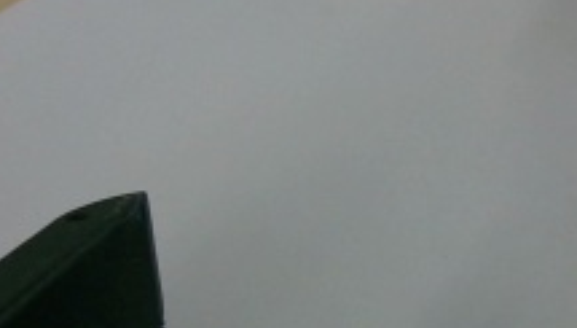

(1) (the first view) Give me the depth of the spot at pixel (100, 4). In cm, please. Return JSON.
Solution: {"result_cm": 36.2}
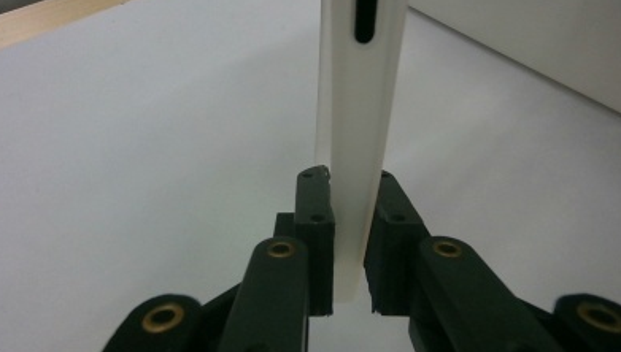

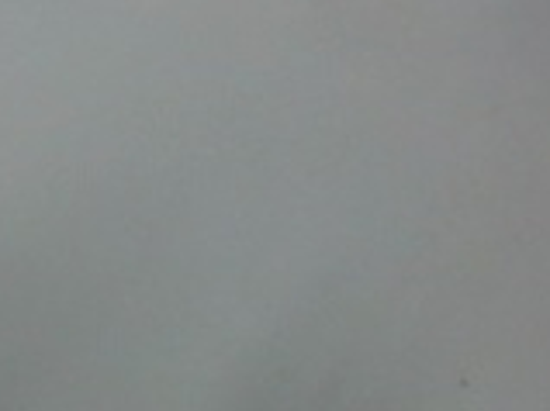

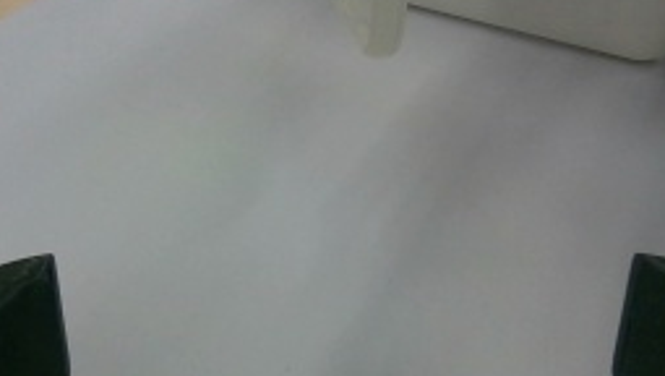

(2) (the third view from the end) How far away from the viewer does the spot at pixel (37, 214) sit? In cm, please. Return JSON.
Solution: {"result_cm": 18.6}
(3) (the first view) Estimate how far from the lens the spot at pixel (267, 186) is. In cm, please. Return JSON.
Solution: {"result_cm": 24.6}
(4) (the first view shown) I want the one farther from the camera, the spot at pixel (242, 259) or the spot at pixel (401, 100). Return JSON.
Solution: {"result": "spot at pixel (401, 100)"}
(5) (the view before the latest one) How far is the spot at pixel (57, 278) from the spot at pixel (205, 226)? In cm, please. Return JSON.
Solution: {"result_cm": 4.8}
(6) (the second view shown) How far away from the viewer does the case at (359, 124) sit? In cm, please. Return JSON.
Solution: {"result_cm": 7.0}
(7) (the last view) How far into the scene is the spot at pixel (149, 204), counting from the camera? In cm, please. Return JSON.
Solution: {"result_cm": 25.5}
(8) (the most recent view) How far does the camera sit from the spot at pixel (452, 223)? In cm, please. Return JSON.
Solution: {"result_cm": 24.8}
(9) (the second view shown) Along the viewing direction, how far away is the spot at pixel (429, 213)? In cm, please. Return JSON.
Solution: {"result_cm": 19.5}
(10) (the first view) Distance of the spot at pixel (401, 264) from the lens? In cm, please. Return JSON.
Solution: {"result_cm": 20.9}
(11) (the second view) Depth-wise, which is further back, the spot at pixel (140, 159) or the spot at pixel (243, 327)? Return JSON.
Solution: {"result": "spot at pixel (140, 159)"}
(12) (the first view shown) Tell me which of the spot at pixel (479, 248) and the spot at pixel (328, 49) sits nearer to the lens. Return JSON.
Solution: {"result": "spot at pixel (479, 248)"}
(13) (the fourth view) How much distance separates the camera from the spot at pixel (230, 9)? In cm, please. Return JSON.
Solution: {"result_cm": 37.7}
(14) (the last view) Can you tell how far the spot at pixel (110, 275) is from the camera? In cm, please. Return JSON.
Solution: {"result_cm": 22.7}
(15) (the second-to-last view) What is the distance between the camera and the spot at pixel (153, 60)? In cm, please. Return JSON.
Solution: {"result_cm": 28.6}
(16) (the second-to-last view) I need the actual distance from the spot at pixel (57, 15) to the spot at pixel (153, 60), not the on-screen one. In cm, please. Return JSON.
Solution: {"result_cm": 5.2}
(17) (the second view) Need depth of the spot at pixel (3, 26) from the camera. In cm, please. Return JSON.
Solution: {"result_cm": 31.5}
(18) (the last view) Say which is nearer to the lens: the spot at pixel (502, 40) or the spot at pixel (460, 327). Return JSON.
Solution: {"result": "spot at pixel (460, 327)"}
